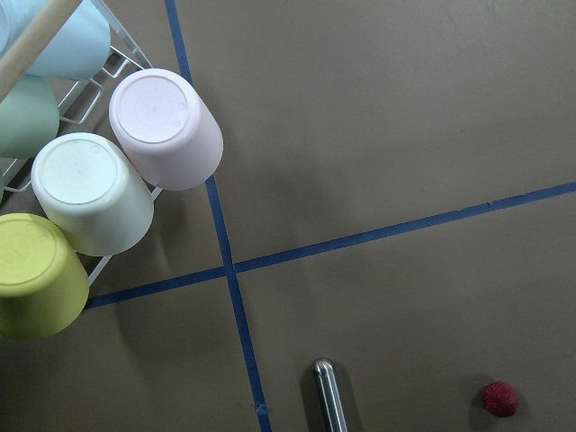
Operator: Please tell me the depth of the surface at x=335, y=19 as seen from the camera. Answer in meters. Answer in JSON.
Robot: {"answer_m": 0.429}
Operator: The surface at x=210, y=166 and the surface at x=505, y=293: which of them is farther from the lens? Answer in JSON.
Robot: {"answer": "surface at x=505, y=293"}
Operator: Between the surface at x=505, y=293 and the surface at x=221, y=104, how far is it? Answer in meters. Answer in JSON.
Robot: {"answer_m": 0.335}
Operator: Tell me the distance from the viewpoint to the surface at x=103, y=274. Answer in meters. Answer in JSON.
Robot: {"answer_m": 0.404}
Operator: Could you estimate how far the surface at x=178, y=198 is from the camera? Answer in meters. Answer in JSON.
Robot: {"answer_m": 0.411}
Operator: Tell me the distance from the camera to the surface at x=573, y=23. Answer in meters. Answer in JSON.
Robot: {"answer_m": 0.432}
